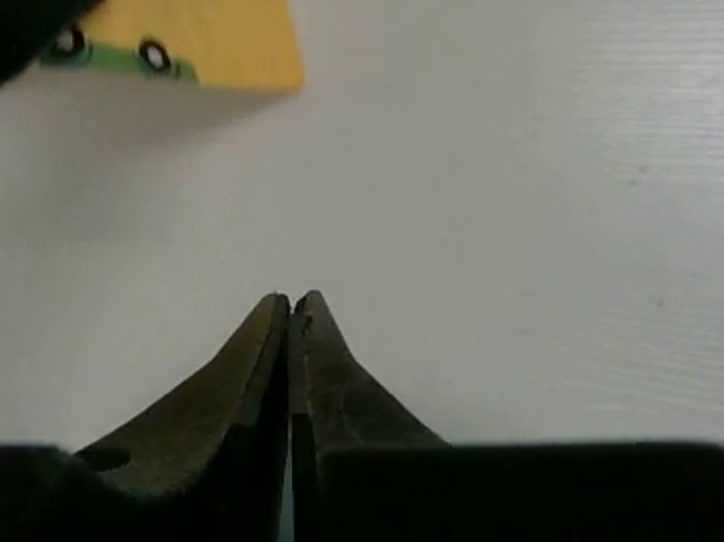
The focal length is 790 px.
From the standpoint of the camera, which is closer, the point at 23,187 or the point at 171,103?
the point at 171,103

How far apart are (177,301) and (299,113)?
12.0 centimetres

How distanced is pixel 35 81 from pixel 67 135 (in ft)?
0.138

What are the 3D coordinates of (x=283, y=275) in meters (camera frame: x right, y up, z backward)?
(-0.040, -0.002, -0.402)

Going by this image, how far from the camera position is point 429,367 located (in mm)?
380

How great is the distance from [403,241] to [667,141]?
0.126 m

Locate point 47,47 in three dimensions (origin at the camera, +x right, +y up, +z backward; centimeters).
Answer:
(-11.5, 8.1, -27.6)

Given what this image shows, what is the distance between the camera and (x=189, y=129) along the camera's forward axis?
1.377 ft

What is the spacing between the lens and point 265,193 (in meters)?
0.405

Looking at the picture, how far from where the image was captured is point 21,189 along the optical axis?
17.92 inches

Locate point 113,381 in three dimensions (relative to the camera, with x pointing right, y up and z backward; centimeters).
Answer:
(-13.8, -6.0, -43.5)

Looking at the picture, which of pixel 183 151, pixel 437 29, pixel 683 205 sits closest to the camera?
pixel 683 205

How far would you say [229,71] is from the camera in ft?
1.189

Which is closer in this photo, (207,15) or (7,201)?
(207,15)

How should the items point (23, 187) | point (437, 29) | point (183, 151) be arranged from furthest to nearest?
point (23, 187) > point (183, 151) > point (437, 29)

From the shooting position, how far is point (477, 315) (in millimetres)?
372

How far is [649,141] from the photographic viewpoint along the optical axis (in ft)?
1.142

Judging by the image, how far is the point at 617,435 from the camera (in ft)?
1.161

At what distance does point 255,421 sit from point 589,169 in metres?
0.296

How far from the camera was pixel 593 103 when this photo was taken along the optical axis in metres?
0.355

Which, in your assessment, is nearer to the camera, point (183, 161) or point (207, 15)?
point (207, 15)

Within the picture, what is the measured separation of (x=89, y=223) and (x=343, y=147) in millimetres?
157

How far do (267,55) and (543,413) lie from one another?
21.4 cm
